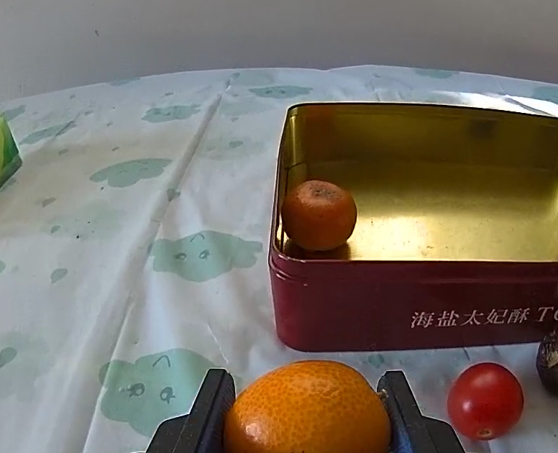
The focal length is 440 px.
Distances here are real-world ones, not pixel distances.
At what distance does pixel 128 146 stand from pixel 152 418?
0.933ft

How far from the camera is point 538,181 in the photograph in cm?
30.5

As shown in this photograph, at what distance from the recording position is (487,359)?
0.180 metres

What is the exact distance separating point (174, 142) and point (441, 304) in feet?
0.953

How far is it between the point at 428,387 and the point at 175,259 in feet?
0.506

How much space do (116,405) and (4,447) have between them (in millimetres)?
60

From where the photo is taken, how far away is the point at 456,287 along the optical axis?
0.546ft

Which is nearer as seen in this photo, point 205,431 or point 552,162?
point 205,431

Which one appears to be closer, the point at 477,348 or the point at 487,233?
the point at 477,348

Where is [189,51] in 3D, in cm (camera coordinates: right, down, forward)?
(-14.6, -28.4, 66.8)

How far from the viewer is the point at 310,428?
8.6 centimetres

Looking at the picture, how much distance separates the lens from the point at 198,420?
0.288 ft

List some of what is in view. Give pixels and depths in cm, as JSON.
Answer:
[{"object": "small tangerine", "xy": [318, 214], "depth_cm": 23.6}, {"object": "red tomato", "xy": [484, 399], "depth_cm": 13.9}, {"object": "orange tangerine", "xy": [307, 432], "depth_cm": 8.6}, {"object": "red toffee tin", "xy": [482, 316], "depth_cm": 17.4}]

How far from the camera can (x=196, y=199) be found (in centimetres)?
30.3

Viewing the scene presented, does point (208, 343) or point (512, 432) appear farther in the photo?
point (208, 343)

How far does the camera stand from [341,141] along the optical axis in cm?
32.5

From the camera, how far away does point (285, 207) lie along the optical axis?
240mm

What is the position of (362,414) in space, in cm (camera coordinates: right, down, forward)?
(1.8, 4.1, 9.0)
